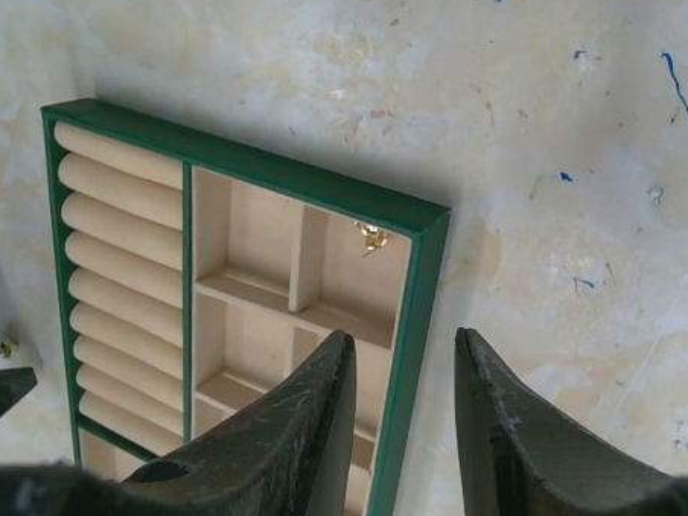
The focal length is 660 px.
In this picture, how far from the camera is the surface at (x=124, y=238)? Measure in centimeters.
26.3
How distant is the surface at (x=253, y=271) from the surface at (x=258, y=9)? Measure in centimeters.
9.4
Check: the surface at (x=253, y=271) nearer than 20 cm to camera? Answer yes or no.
No.
